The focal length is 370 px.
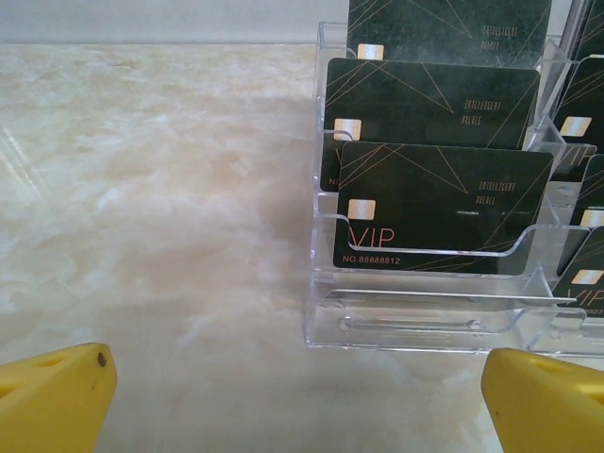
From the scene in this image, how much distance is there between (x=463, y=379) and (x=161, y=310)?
0.138 meters

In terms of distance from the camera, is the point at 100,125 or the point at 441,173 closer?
the point at 441,173

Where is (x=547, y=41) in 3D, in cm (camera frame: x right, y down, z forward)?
(11.1, -8.2, 16.1)

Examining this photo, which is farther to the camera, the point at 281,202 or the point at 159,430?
the point at 281,202

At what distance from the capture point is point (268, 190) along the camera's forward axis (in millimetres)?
231

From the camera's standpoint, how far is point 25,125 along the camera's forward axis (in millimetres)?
265

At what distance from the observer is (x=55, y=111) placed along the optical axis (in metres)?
0.278

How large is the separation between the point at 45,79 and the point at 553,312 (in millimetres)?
396

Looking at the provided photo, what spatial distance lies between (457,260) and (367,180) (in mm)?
54

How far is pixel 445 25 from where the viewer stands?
15.4 cm

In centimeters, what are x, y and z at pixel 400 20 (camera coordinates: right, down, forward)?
(4.4, -8.8, 15.4)

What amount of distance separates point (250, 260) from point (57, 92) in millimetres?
235

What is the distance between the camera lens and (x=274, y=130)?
272mm

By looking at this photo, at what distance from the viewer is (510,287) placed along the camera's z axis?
189mm

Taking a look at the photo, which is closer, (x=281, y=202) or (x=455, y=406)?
(x=455, y=406)

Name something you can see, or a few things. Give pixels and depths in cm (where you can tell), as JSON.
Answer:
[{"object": "clear plastic tiered display tray", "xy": [425, 326]}, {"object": "flat black rectangular credit cards", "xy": [444, 202], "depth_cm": 15.3}]

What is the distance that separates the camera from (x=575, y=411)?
65 millimetres

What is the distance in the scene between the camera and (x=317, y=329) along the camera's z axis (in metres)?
0.170
